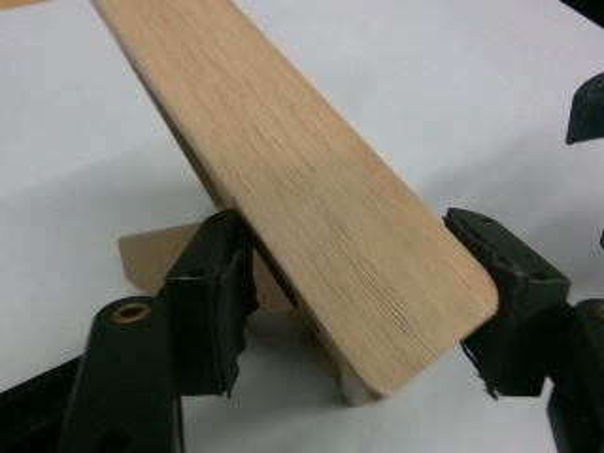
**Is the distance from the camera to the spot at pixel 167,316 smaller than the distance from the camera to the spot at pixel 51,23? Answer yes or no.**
Yes

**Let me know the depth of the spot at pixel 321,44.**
~30.7 centimeters

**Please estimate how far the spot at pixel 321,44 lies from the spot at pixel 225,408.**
~25.8 centimeters

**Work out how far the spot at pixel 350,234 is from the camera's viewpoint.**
~7.8 centimeters

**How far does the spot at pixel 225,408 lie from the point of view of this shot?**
~16.2 centimeters

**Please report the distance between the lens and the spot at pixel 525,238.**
~23.4 centimeters

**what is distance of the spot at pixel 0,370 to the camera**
~15.8 centimeters

